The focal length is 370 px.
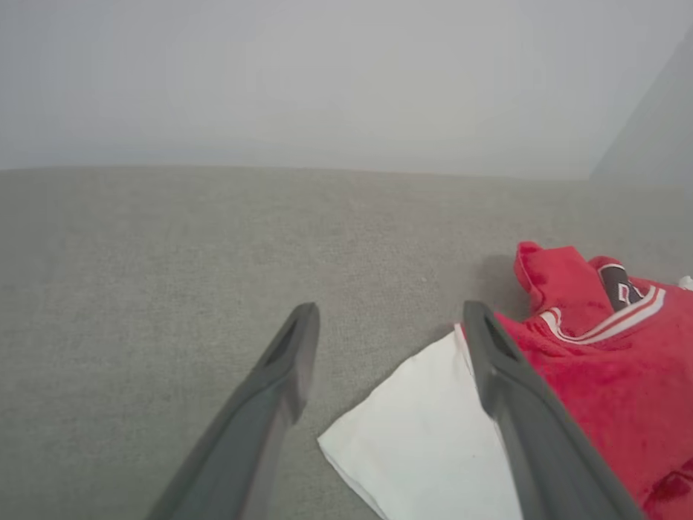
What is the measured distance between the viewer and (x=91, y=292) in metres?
0.28

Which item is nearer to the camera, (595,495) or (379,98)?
(595,495)

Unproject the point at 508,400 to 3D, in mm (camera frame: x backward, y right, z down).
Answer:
(-71, 33, 29)

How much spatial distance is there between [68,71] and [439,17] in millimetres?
441

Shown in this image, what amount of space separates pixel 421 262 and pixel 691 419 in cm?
20.7

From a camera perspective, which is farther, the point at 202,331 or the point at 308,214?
the point at 308,214

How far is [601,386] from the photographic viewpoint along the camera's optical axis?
20.6 cm

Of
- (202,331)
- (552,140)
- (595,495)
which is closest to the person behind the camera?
(595,495)

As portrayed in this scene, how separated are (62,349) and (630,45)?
799 mm

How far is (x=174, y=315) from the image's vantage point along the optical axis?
0.853 feet

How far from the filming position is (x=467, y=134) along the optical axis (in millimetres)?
592

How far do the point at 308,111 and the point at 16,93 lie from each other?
0.33 m

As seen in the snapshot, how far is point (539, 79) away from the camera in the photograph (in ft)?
1.75

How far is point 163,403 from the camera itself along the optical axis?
223mm

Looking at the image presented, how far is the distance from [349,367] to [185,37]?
410 millimetres

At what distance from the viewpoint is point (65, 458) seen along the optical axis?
0.674ft

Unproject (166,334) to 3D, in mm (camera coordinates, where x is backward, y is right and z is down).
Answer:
(-250, -115, 48)

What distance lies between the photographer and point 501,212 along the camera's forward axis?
34.8 cm

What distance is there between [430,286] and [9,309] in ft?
0.97

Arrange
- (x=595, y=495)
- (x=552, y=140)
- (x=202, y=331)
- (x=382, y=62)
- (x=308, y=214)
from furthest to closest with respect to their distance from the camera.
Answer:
(x=552, y=140) > (x=382, y=62) > (x=308, y=214) > (x=202, y=331) > (x=595, y=495)

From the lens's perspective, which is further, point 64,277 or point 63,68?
point 63,68

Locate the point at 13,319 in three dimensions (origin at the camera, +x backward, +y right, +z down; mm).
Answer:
(-263, -222, 40)

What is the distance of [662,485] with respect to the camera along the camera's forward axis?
0.19 metres
